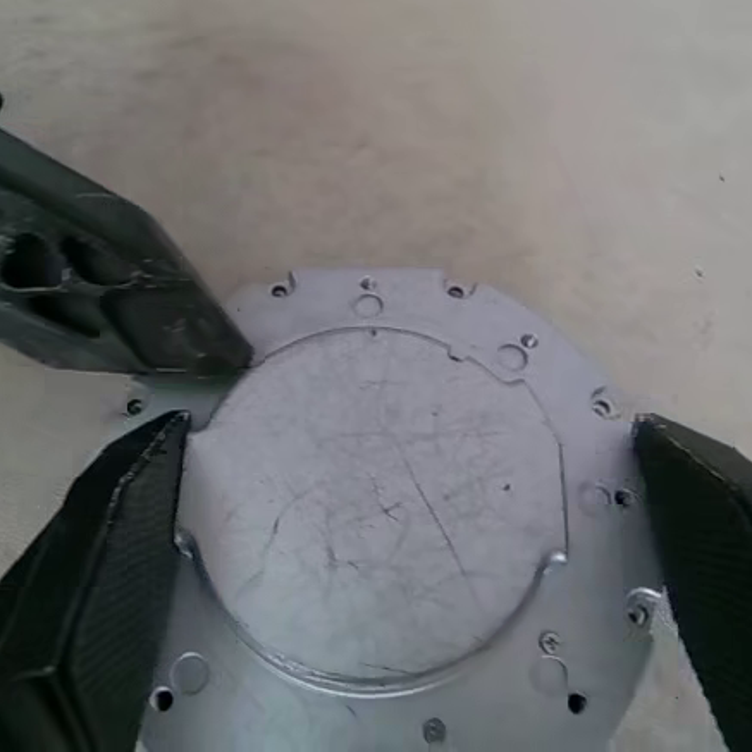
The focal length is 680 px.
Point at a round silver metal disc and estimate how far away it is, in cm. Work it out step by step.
Location: (413, 541)
Opposite edges: (179, 511), (642, 511)
Size in the image = 642 - 179 = 463 px
Real size: about 6.6 cm
Depth = focal length * real size / size in the image = 680 * 6.6 / 463 = 9.7 cm
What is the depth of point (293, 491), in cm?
9.6
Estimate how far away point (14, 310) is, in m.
0.106
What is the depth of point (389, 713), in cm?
8.3
